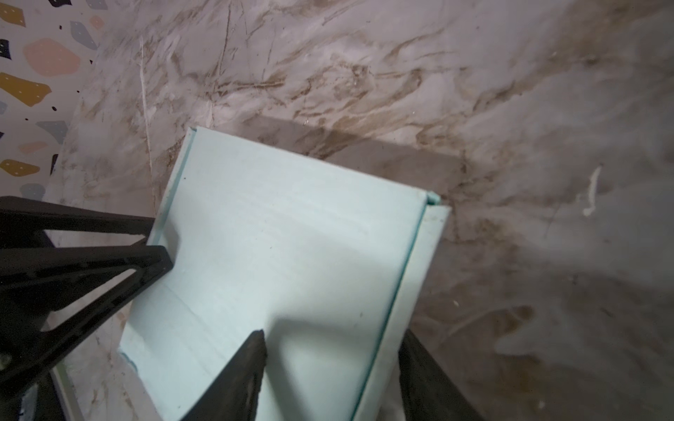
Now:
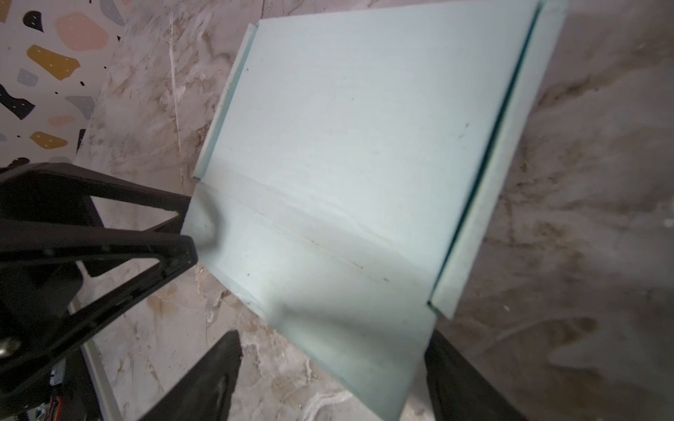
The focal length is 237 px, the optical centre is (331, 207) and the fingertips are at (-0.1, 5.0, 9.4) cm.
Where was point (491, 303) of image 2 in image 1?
[442, 299]
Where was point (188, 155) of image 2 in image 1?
[159, 174]
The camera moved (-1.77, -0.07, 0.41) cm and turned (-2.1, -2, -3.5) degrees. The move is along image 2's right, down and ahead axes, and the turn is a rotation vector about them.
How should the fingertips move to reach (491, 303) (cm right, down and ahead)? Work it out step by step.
Match in image 1: (442, 299)
Lens distortion: small
Corrected for the turn = (442, 299) rotated by (2.1, 2, 3.5) degrees = (445, 297)
Parallax in x = 445 − 491 = -46 px
Pixels from centre = 445 − 331 = 114 px
Depth = (focal length × move right − pixels from centre × move ahead) / parallax = (237 × (-1.77) − 114 × 0.41) / (-46) = (-419.49 − 46.74) / (-46) = -466.23 / (-46) = 10.1 cm
Right of the camera ≈ 6.9 cm
Down from the camera ≈ 3.8 cm
Offset = (right, down, depth) − fingertips = (6.9, 3.8, 10.1) − (-0.1, 5.0, 9.4) = (7.0, -1.2, 0.7) cm
Would closing now pinch that exact spot? no
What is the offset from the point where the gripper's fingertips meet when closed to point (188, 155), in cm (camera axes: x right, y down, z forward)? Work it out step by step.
Match in image 1: (159, 174)
Lens distortion: small
Corrected for the turn = (159, 174) rotated by (2.1, 2, 3.5) degrees = (173, 156)
Parallax in x = 173 − 188 = -15 px
Pixels from centre = 173 − 331 = -158 px
Depth = (focal length × move right − pixels from centre × move ahead) / parallax = (237 × (-1.77) − (-158) × 0.41) / (-15) = (-419.49 − (-64.78)) / (-15) = -354.71 / (-15) = 23.6 cm
Right of the camera ≈ -14.2 cm
Down from the camera ≈ -4.9 cm
Offset = (right, down, depth) − fingertips = (-14.2, -4.9, 23.6) − (-0.1, 5.0, 9.4) = (-14.1, -9.9, 14.2) cm
Would closing now pinch that exact spot? no
